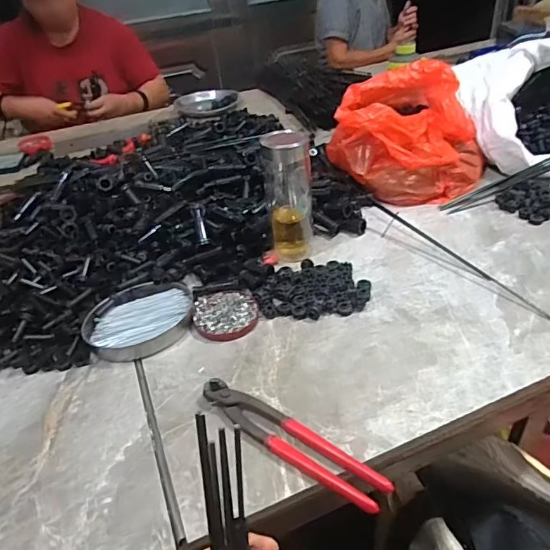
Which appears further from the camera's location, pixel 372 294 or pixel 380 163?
pixel 380 163

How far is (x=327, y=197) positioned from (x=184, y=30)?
1.49 metres

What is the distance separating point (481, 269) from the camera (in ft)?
2.04

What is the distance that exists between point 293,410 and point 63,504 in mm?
223

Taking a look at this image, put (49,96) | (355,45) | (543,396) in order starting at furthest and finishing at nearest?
1. (355,45)
2. (49,96)
3. (543,396)

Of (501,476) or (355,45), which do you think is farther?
(355,45)

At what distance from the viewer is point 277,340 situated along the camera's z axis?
0.55 metres

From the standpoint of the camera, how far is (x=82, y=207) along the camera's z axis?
2.350 ft

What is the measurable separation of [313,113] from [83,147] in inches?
21.06

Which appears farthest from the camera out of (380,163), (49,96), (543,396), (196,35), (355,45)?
(196,35)

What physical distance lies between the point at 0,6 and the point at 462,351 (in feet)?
6.17

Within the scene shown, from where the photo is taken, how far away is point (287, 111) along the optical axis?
3.938 feet

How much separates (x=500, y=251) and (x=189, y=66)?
66.99 inches

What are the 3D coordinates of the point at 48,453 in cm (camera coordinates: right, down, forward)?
(-22.1, 17.4, 45.5)

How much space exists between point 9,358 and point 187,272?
24.1cm

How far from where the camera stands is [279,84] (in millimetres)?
1323

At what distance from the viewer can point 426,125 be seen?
805 millimetres

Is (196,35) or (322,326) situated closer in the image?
(322,326)

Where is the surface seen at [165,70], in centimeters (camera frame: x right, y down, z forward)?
(-45.2, -84.3, 192.1)

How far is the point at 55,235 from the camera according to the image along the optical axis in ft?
2.26

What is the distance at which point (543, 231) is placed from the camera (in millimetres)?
676

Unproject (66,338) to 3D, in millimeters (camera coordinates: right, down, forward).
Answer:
(-251, 76, 562)

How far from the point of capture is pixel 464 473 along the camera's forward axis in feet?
2.02
